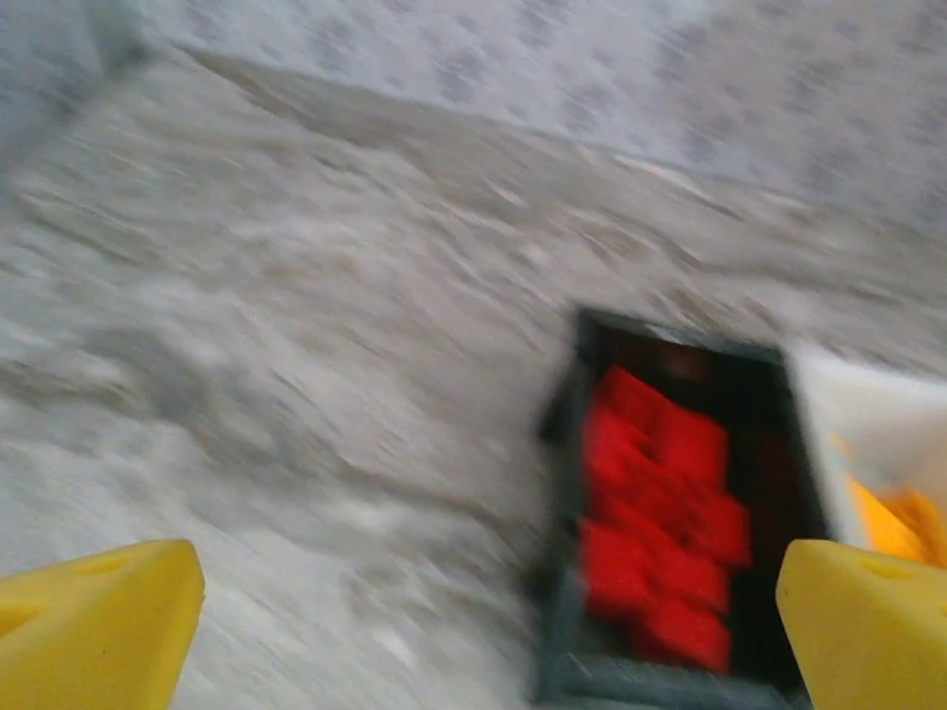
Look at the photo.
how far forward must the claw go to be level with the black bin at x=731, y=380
213 mm

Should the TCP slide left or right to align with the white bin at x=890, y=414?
right

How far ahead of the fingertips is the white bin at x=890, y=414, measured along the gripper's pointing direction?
213 mm

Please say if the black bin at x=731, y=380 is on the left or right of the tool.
right

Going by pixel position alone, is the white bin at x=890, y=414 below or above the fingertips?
above

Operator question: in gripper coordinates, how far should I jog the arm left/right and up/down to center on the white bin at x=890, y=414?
right by 228 mm / down by 99 mm

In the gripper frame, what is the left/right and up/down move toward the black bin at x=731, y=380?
right by 134 mm / down by 77 mm

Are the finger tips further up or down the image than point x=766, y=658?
up

